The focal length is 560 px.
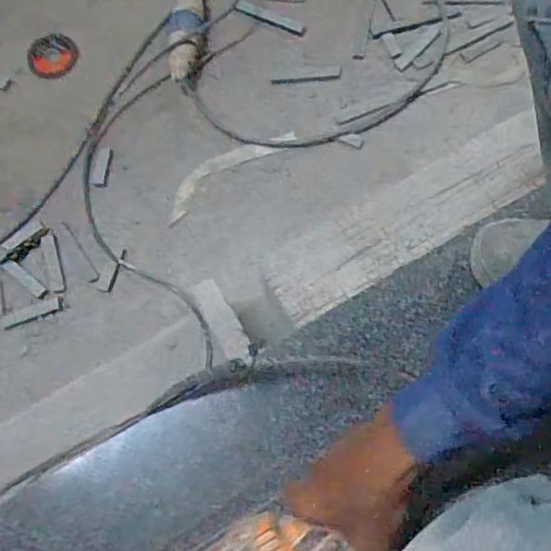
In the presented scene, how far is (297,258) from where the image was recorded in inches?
25.94

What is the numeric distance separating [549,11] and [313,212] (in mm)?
509

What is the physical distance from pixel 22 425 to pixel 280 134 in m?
0.538

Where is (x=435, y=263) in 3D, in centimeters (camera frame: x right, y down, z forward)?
(18.1, -1.3, 63.0)

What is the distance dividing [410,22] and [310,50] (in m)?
0.171

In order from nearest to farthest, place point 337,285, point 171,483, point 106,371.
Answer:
point 171,483, point 337,285, point 106,371

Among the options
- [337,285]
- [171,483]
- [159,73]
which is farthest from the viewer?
[159,73]

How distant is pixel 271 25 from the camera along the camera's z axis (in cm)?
88.0

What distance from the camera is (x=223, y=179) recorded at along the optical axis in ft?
2.705

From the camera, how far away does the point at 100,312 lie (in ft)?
2.533

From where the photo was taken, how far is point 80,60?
2.924 ft

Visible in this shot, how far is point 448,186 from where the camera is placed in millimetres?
679

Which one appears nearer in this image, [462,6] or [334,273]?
[334,273]

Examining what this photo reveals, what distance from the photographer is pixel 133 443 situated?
0.571 m

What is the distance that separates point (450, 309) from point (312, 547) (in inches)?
11.60

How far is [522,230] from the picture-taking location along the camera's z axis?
23.35 inches

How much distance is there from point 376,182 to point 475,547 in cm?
68.4

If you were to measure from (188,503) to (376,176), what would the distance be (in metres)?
0.520

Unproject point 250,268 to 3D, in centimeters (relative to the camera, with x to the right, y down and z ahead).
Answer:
(-3.5, -1.0, 78.5)

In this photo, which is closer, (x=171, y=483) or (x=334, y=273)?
(x=171, y=483)

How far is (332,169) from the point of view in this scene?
32.75 inches

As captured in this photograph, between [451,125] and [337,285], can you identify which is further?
[451,125]

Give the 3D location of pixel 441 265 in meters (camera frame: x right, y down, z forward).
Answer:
(0.188, -0.012, 0.628)
